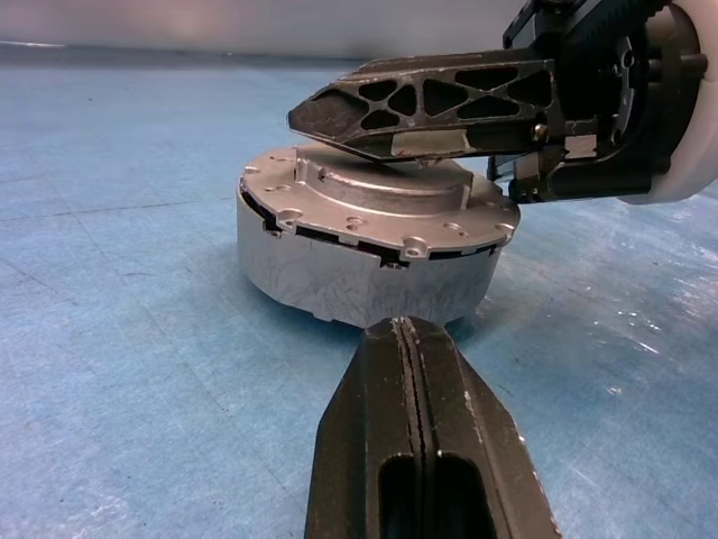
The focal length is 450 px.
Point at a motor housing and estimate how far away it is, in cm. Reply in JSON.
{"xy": [359, 270], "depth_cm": 11.7}
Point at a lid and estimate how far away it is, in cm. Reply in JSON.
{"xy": [377, 191], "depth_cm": 12.6}
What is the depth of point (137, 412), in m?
0.102
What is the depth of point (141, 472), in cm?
9.0
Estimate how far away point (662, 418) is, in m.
0.127
